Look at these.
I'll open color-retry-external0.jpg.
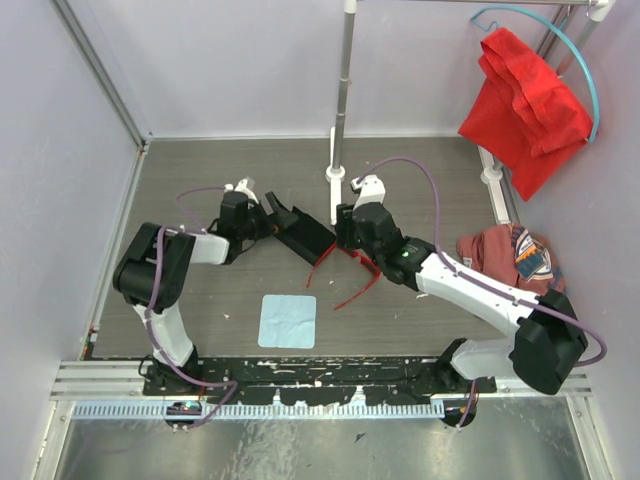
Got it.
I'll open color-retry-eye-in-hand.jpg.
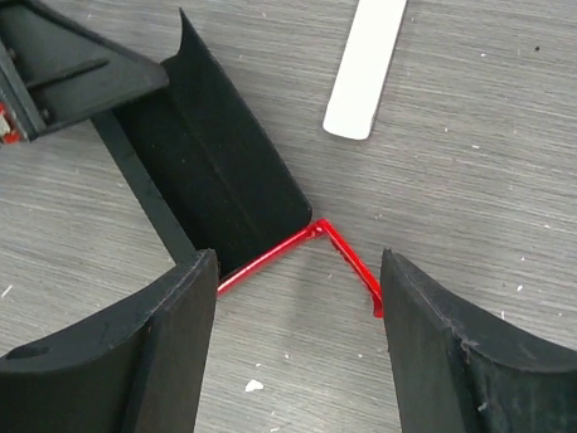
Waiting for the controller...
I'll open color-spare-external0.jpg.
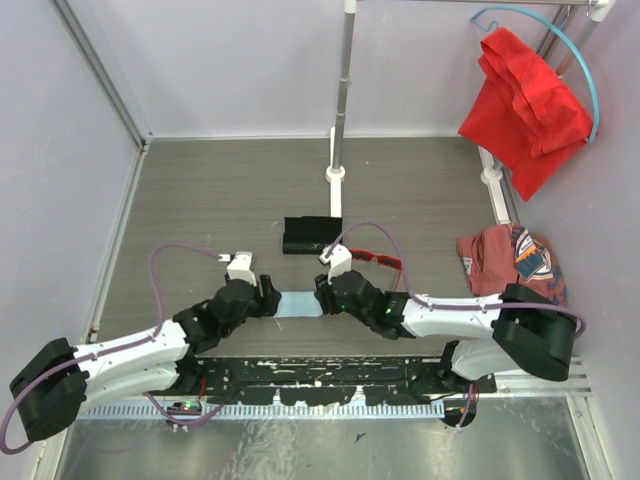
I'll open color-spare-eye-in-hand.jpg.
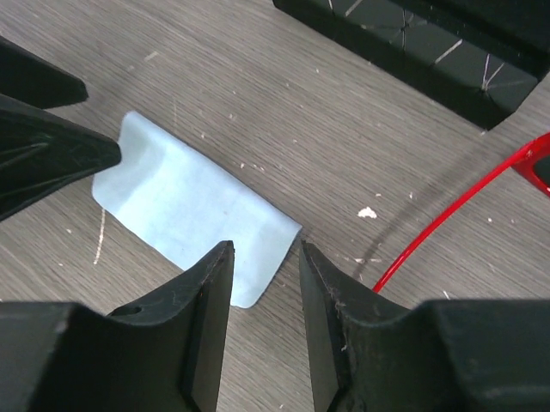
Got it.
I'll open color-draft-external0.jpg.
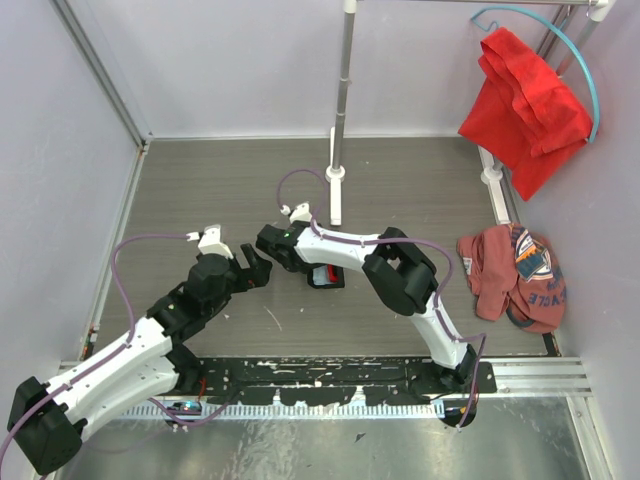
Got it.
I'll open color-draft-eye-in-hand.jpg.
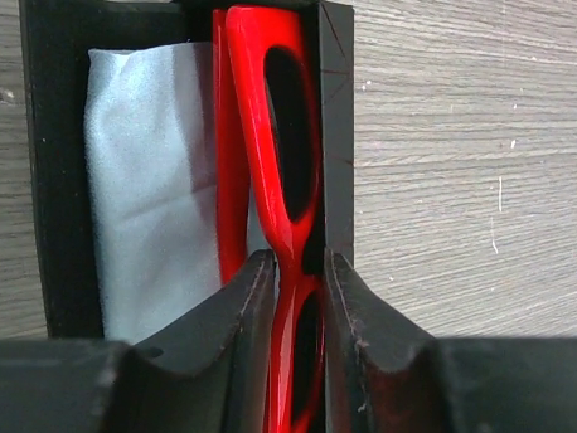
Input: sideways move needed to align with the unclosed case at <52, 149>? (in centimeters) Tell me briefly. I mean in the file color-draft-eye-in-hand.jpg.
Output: 5.5 cm left.
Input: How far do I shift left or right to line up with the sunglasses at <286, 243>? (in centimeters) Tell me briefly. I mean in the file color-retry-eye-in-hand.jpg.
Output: My estimate is 0.9 cm left.
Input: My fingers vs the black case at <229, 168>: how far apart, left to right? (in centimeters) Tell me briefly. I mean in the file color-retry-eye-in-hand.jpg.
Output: Probably 4.7 cm left.
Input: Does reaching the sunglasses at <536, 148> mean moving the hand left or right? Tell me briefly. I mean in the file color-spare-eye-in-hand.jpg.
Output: Should be right.
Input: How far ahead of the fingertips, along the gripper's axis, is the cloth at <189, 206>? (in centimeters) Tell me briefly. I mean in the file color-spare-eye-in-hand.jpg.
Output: 5.9 cm from the fingertips.
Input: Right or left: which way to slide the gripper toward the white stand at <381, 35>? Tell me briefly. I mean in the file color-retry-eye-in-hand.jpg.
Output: Right, I think.
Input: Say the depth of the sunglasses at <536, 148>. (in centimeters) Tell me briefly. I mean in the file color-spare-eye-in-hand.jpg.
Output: That's 16.2 cm.
